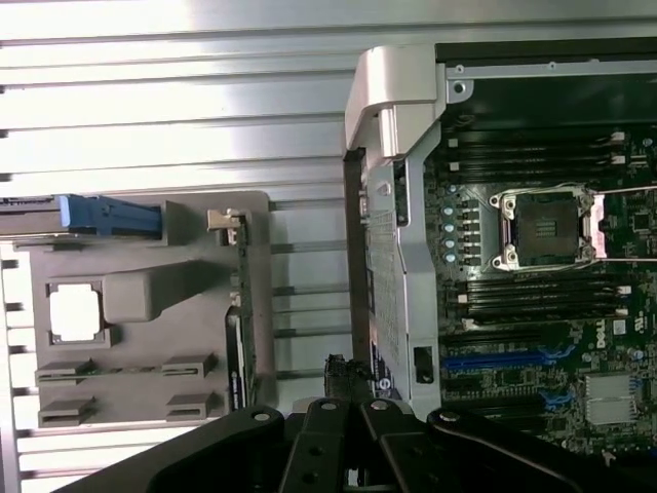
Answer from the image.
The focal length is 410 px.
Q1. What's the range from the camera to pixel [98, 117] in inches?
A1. The range from the camera to pixel [98, 117] is 14.6in.

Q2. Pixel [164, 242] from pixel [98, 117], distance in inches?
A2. distance from pixel [164, 242] to pixel [98, 117] is roughly 5.8in

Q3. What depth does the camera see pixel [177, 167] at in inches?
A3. Seen from the camera, pixel [177, 167] lies at a depth of 14.7in.

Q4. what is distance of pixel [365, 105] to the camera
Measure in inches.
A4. The camera is separated from pixel [365, 105] by 8.5in.

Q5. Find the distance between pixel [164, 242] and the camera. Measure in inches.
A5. The camera depth at pixel [164, 242] is 13.0in.

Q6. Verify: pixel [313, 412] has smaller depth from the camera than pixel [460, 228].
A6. yes

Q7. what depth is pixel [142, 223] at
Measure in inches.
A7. Along the camera's viewing axis, pixel [142, 223] is 11.8in out.

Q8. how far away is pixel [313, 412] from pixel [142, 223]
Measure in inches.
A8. Pixel [313, 412] lies at a distance from pixel [142, 223] of about 9.6in.

